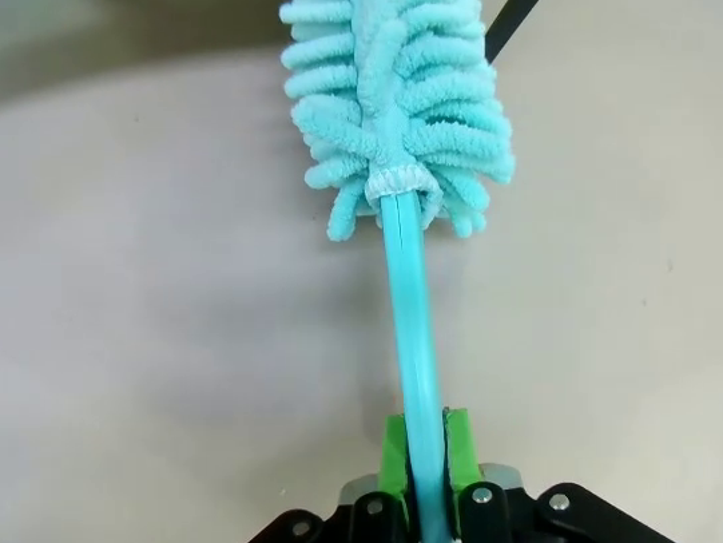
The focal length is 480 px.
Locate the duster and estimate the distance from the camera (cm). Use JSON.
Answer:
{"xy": [396, 86], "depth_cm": 11.7}

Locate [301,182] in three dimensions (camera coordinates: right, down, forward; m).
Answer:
(-0.025, -0.037, 0.201)

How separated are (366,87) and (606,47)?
0.187 meters

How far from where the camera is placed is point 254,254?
197 millimetres

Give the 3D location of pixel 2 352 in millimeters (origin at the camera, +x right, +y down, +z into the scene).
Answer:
(-169, 35, 181)

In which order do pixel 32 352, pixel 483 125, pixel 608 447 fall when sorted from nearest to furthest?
pixel 483 125 → pixel 32 352 → pixel 608 447

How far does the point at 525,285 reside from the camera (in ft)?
0.684

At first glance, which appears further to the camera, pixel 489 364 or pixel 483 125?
pixel 489 364

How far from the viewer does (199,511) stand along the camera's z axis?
187 millimetres

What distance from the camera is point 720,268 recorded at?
8.79 inches

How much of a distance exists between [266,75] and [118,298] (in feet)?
0.381

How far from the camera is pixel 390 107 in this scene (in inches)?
4.60

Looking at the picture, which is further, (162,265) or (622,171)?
(622,171)

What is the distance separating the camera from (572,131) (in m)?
0.216

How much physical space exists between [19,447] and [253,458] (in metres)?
0.118

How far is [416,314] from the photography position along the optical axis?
0.389 ft

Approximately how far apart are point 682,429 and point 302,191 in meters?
0.233

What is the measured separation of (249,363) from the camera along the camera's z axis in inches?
7.63
